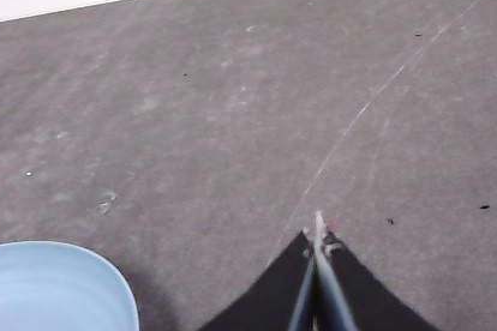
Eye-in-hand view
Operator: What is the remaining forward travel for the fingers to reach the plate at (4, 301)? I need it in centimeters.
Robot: About 13.1 cm.
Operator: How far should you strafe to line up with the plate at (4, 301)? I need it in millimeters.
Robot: 171 mm left.
